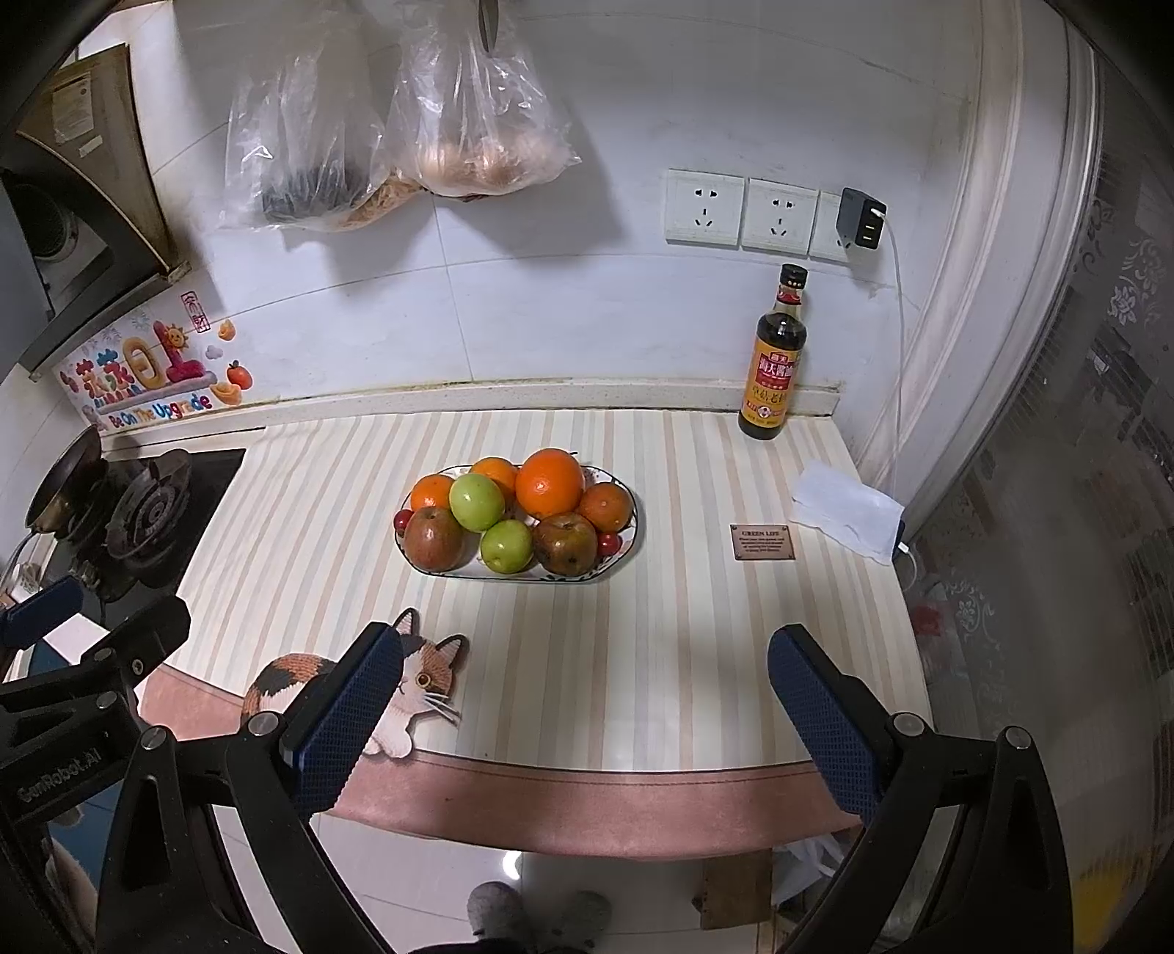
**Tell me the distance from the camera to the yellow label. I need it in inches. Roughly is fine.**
20 inches

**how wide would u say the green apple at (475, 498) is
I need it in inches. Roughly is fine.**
2 inches

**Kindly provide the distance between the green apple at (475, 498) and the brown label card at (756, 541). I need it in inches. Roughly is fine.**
12 inches

